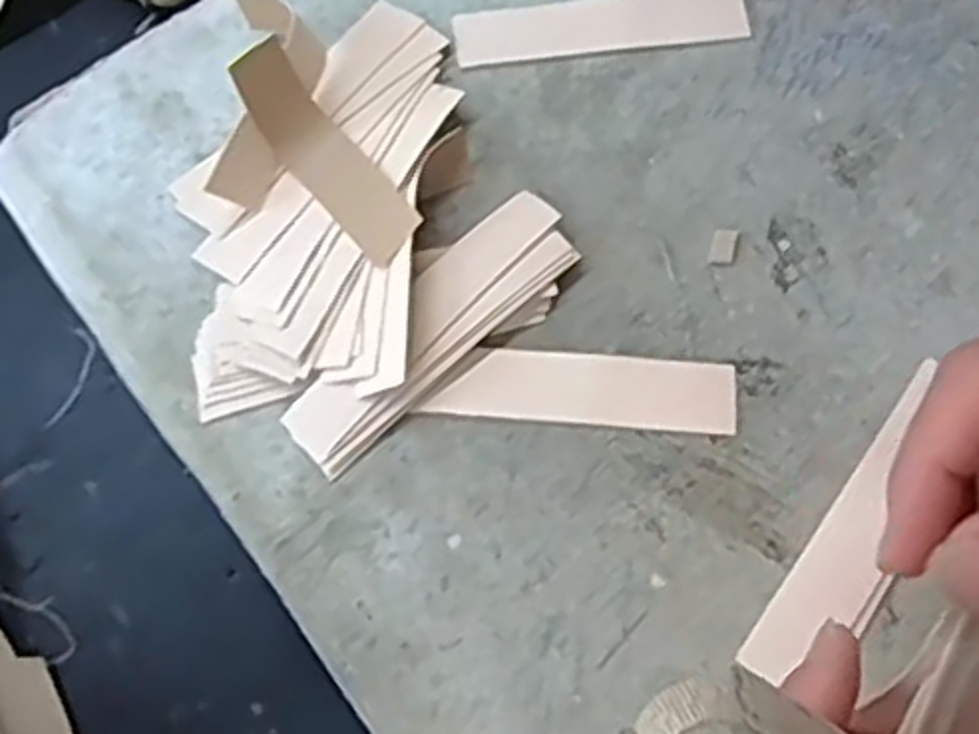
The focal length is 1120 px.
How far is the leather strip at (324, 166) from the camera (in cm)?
31.3
